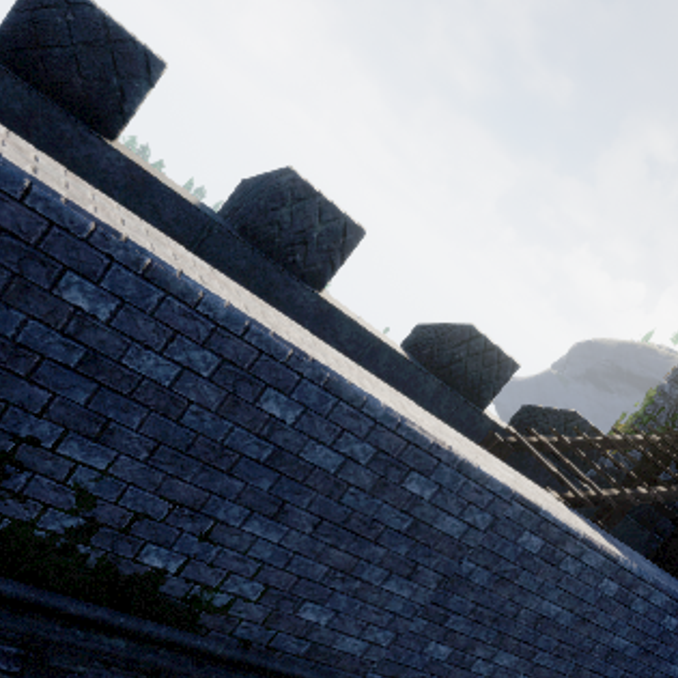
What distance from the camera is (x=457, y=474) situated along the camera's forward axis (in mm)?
5926

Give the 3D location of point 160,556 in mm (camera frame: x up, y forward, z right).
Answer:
(-1675, 5351, -1327)

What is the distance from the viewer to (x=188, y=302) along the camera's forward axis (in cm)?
472

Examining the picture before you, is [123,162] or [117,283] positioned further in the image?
[123,162]

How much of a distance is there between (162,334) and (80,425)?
0.82 m

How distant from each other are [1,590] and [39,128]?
4807mm

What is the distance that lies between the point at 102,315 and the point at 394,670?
14.8ft

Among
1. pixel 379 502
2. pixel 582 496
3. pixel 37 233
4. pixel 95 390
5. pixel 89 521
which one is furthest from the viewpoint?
pixel 582 496

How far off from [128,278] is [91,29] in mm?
4506

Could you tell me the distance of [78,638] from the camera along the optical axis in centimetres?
551

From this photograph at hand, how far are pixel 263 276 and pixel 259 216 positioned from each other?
29.4 inches

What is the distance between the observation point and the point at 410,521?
5963 millimetres

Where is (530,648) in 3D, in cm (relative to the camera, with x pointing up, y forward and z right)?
(-349, 721, 216)

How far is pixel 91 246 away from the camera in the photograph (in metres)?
4.44

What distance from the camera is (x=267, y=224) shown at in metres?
9.12

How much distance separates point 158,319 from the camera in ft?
15.4

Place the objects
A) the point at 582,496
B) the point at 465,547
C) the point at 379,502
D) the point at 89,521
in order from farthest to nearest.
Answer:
the point at 582,496
the point at 465,547
the point at 379,502
the point at 89,521

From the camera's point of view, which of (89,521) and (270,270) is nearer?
(89,521)

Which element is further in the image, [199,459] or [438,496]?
[438,496]

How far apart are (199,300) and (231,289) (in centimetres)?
64

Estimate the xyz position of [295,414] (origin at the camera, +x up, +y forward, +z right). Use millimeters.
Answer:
(-584, 5246, -294)

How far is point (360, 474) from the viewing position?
5620mm

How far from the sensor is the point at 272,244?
30.3 feet
